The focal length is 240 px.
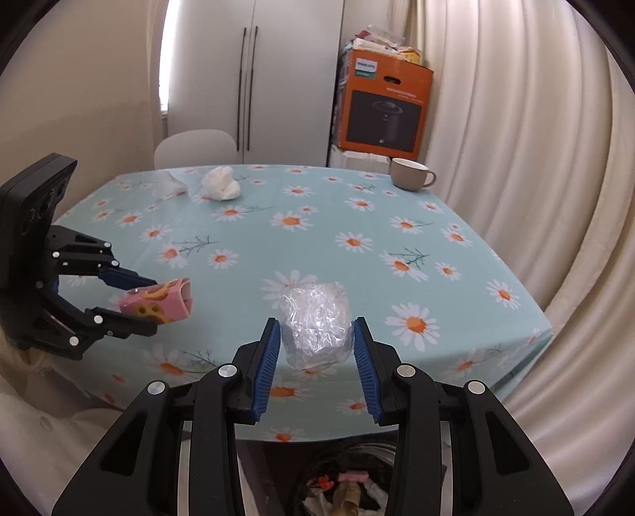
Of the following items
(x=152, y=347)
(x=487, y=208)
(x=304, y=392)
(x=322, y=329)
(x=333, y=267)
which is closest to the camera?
(x=322, y=329)

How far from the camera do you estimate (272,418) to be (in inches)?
9.96

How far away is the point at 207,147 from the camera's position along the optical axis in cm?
96.0

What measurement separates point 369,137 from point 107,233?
1134mm

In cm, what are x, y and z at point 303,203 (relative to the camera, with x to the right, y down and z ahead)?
(-1.5, -11.4, 44.0)

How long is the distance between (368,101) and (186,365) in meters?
1.206

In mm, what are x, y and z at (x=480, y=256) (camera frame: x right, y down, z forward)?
(299, -16, 358)

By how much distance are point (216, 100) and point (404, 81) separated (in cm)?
101.5

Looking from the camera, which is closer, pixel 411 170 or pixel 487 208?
pixel 411 170

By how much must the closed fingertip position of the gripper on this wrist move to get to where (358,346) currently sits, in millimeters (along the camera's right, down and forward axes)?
(21, 1, -23)

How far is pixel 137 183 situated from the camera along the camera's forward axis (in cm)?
51.2

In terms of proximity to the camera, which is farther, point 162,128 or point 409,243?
point 162,128

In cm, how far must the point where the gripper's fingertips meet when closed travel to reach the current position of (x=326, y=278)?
14.9

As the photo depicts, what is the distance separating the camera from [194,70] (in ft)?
3.088

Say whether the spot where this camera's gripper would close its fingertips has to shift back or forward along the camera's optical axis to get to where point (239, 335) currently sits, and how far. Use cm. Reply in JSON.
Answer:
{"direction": "forward", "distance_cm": 7.3}

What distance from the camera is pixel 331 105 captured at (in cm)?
117.4

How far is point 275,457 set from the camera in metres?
0.419

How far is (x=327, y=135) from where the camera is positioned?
4.226 ft

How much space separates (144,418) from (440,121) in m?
1.267

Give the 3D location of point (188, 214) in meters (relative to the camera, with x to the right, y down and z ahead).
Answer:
(-0.211, -0.086, 0.375)

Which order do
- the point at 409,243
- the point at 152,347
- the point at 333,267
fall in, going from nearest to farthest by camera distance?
the point at 152,347 → the point at 333,267 → the point at 409,243

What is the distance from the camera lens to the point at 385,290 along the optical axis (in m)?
0.268

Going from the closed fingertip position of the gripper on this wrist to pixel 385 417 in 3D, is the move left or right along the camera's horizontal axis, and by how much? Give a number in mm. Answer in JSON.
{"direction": "right", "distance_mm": 23}

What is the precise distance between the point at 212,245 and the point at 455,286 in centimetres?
33.0

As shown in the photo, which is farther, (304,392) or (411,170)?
(411,170)

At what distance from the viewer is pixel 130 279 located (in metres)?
0.171

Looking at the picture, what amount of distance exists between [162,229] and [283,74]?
122.0cm
